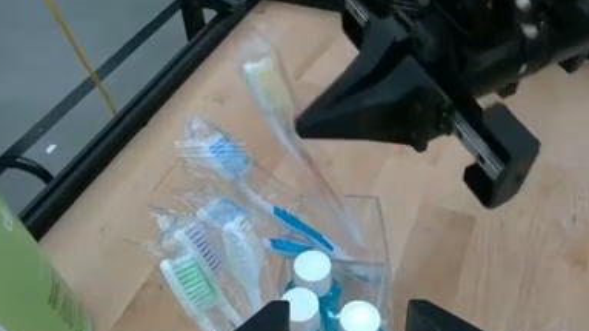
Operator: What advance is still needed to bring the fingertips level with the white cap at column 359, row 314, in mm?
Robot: 144
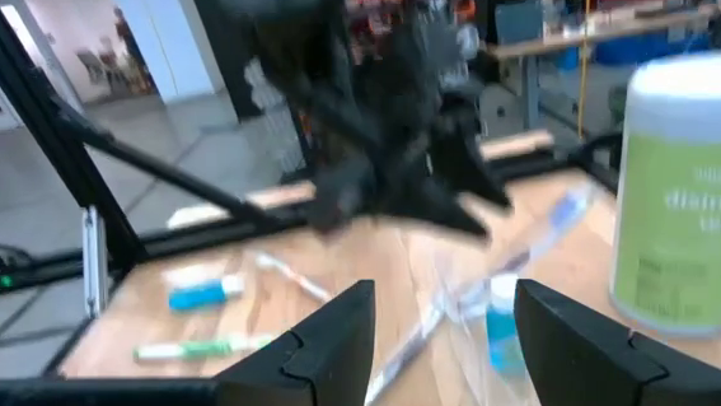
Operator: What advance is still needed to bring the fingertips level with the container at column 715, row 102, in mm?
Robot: 170
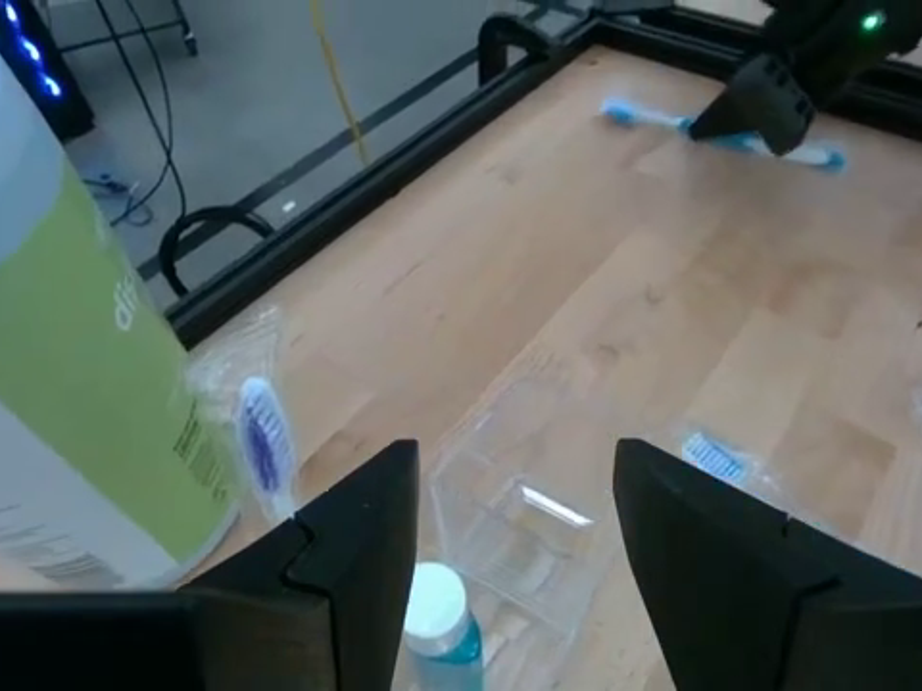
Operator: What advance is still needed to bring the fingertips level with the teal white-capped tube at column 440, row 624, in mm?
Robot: 50
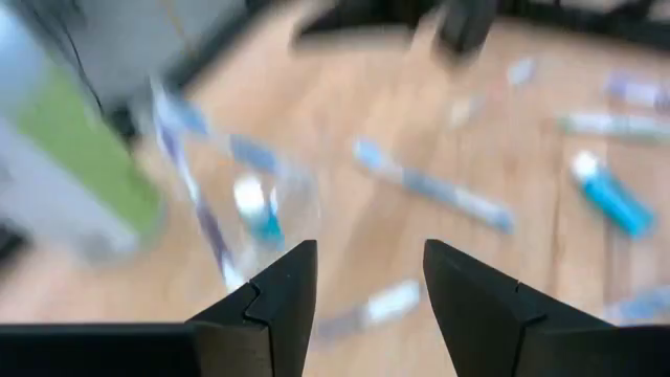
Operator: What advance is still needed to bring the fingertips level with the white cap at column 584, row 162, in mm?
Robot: 259
